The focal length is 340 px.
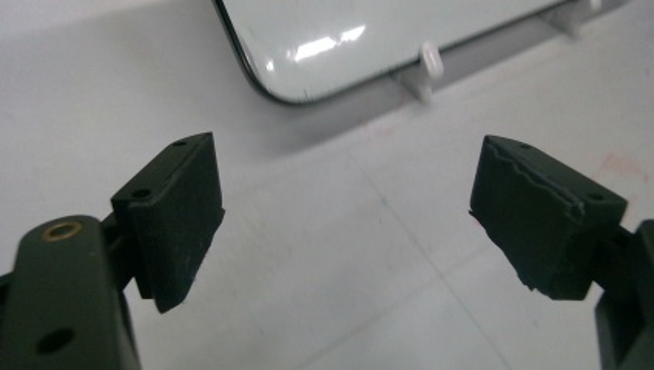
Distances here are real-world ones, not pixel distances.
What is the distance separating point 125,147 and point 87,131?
0.099ft

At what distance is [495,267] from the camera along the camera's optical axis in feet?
0.574

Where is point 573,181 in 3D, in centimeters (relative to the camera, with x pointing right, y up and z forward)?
(5.7, 0.1, 7.7)

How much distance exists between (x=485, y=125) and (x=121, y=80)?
257 millimetres

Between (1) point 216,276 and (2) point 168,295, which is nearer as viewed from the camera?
(2) point 168,295

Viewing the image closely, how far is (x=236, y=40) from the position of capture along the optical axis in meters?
0.173

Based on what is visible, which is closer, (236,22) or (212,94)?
(236,22)

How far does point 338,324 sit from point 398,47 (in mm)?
165

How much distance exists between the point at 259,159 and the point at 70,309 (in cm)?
15.7

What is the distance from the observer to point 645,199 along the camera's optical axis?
0.664ft

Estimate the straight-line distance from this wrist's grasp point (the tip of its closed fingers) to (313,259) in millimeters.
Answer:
79

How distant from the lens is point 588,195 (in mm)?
71

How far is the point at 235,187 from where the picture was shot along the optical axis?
193mm

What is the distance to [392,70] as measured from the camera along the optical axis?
0.208 m

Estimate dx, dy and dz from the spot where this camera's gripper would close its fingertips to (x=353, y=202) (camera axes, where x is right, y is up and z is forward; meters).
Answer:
(0.011, -0.015, 0.084)

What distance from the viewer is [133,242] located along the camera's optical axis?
74 millimetres

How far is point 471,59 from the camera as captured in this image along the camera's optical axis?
26.6 centimetres

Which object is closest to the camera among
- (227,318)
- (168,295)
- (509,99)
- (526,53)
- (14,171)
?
(168,295)

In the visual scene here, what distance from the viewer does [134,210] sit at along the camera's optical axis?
2.73 inches

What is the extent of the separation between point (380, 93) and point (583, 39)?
7.83 inches

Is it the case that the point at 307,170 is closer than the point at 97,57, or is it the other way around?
the point at 307,170

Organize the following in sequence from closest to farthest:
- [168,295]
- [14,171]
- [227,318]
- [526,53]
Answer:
1. [168,295]
2. [227,318]
3. [14,171]
4. [526,53]

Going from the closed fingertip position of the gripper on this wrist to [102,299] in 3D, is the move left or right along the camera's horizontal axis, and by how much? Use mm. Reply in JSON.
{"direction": "left", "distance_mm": 41}

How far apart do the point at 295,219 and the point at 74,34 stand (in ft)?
0.782

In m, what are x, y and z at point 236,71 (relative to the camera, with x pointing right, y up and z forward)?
(-0.067, 0.084, 0.246)

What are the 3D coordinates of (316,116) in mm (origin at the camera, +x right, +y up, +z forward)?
(-7, 46, 226)

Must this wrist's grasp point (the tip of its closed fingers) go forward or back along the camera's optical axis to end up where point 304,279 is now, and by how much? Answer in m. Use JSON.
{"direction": "forward", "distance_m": 0.059}
